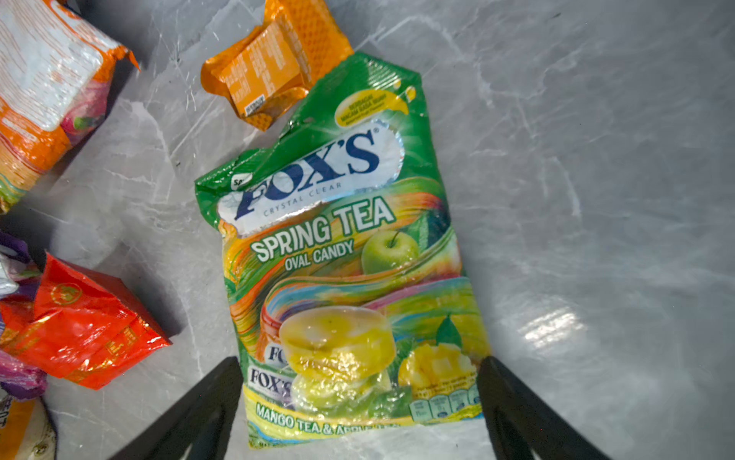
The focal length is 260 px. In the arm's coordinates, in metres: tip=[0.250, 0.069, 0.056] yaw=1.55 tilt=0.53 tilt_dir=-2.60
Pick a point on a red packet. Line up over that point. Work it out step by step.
Red packet: pixel (88, 331)
Where the gripper would land: (366, 349)
Gap right in the image ≈ -0.174 m
Gap up in the image ≈ -0.012 m (measured in the arm's xy plane; from this camera angle, the point appears above the landing spot)
Image right, in the arm's axes = (cos(yaw), sin(yaw)) = (cos(1.55), sin(1.55)) = (0.021, 1.000)
Image up, in the arm's axes = (-sin(yaw), cos(yaw)) = (-1.000, 0.021)
Move = gap right × image right + gap up × image up = -0.174 × (0.021, 1.000) + (-0.012) × (-1.000, 0.021) = (0.008, -0.174) m
New position = tip + move = (0.250, 0.069) + (0.008, -0.174) = (0.258, -0.105) m
Length of the move = √(0.008² + (-0.174)²) = 0.174 m
Already lined up (within 0.02 m)? 0.174 ≥ 0.02, so no
